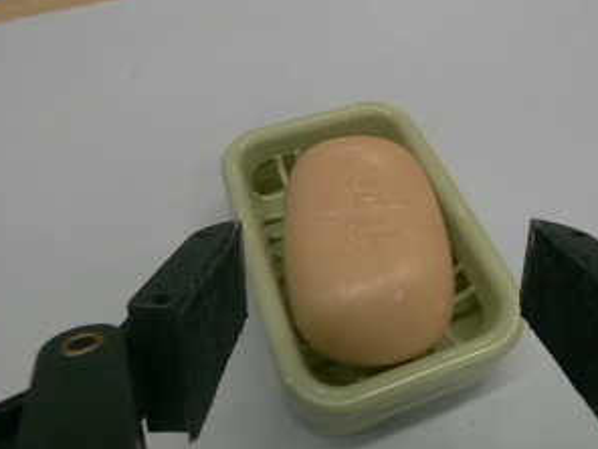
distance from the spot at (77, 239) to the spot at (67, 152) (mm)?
about 56 mm
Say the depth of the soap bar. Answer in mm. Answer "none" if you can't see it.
about 135 mm
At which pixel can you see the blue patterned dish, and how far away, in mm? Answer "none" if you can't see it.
none
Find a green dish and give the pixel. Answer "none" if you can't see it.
(247, 164)
